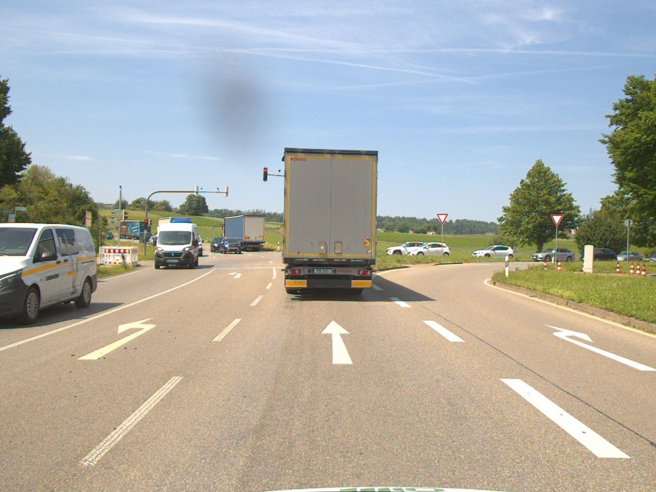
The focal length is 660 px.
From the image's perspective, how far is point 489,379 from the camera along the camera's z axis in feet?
25.2

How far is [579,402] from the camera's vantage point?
6.55 metres

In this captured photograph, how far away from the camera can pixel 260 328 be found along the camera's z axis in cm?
1211

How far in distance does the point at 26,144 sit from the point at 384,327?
17026 millimetres

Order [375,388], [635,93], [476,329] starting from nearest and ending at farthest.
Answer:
[375,388] < [476,329] < [635,93]

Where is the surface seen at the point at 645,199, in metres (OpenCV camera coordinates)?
(15.31, -2.14, 31.23)

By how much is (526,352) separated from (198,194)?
5309 cm

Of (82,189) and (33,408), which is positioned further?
(82,189)

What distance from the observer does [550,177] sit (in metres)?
73.4

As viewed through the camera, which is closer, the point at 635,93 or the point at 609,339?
the point at 609,339

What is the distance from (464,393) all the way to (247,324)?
6.34 meters

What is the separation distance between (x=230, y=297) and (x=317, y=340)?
8.56 metres

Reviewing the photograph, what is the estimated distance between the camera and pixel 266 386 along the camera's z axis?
284 inches

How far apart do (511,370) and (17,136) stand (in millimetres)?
22142

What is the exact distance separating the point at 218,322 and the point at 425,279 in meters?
18.9

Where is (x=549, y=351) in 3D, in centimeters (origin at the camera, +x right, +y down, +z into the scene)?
(333, 152, 983)

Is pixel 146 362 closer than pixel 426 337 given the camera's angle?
Yes

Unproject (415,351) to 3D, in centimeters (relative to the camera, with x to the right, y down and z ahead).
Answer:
(128, 148, 969)

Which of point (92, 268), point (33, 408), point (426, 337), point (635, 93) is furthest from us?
point (635, 93)

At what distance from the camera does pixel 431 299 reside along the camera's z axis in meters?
19.0

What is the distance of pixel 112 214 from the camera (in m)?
39.4

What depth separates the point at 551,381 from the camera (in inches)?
302

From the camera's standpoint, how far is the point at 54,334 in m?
11.1
